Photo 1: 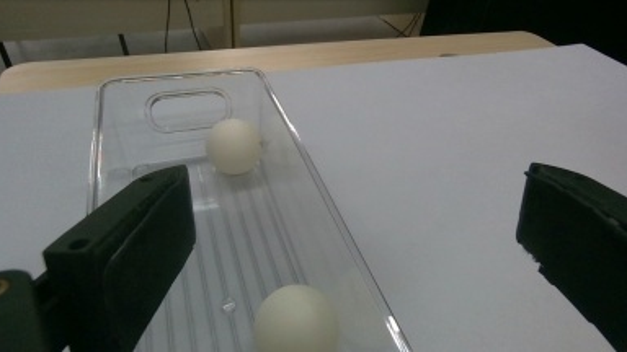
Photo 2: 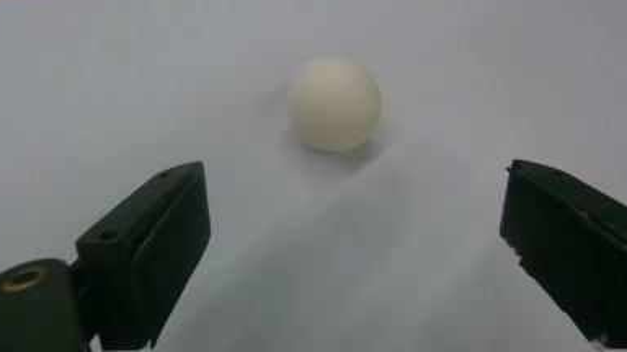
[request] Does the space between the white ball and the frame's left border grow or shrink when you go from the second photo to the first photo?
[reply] Shrink.
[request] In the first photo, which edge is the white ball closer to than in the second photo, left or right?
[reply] Left.
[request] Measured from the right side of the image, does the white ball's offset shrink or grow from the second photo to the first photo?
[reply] Grow.
